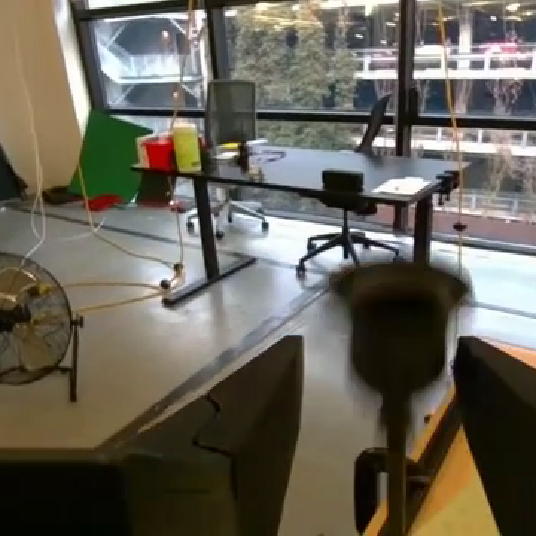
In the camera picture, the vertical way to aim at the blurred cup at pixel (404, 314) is up.
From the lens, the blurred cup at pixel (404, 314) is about 10 cm away.
